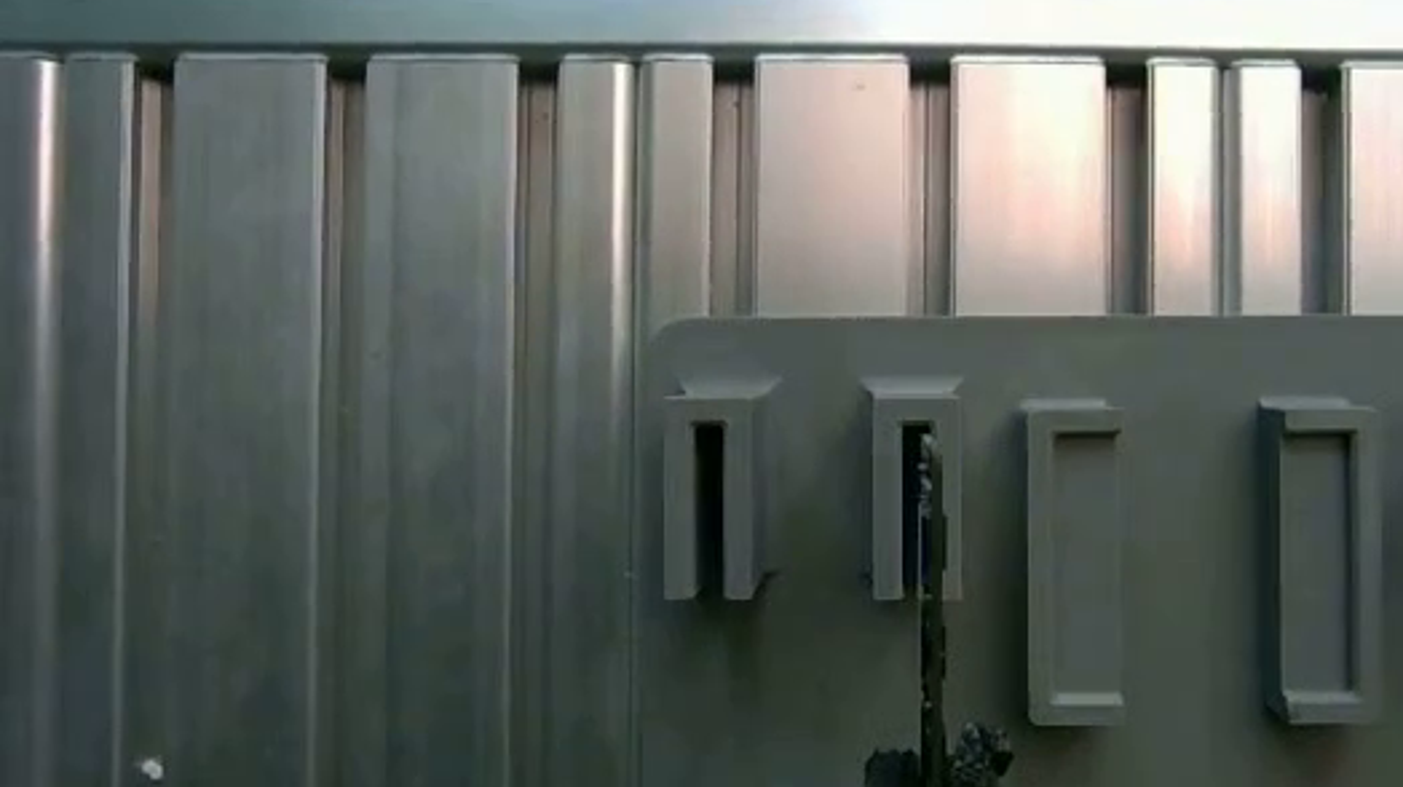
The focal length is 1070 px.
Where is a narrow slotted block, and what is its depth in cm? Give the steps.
Location: (1318, 440)
Edges: (1321, 400), (1321, 724)
Apparent size = 724 - 400 = 324 px
Physical size ~ 5.9 cm
Distance from the camera = focal length * physical size / apparent size = 1070 * 5.9 / 324 = 19.5 cm
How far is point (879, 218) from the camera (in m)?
0.213
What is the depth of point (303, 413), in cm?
21.2
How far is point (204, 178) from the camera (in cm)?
21.3
